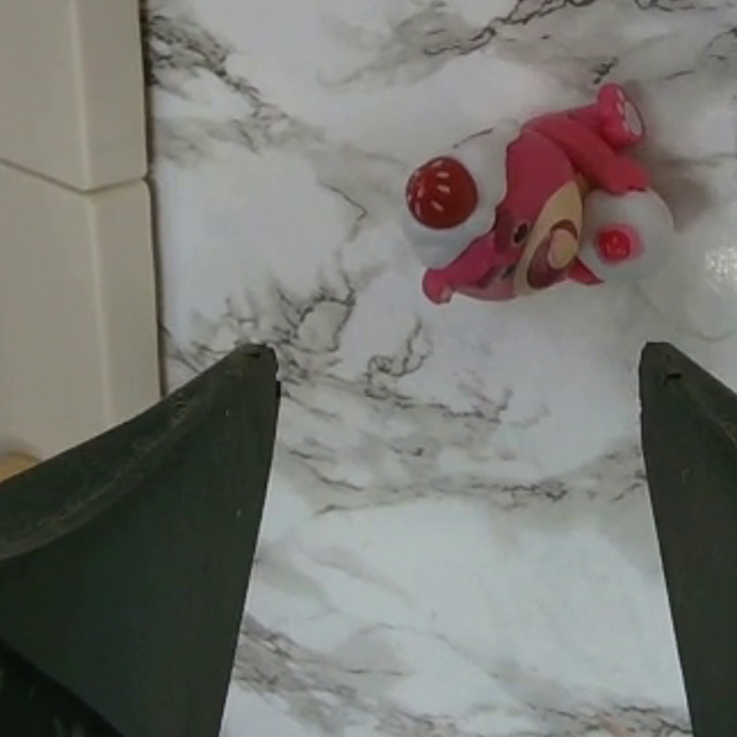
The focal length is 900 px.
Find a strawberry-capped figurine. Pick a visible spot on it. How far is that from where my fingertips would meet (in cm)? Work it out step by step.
Where the fingertips would meet: at (455, 365), depth ≈ 14.9 cm
Strawberry-capped figurine: at (523, 208), depth ≈ 17.1 cm
Ahead = object depth - fingertip depth = 17.1 - 14.9 = 2.2 cm
Right of the fingertips ≈ 1.2 cm
Down from the fingertips ≈ -2.7 cm
Straight-line distance = sqrt(ahead^2 + right^2 + down^2) = sqrt(2.2^2 + 1.2^2 + (-2.7)^2) = 3.7 cm
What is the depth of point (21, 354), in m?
0.32
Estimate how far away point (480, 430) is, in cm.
25.7
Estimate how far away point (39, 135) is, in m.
0.27
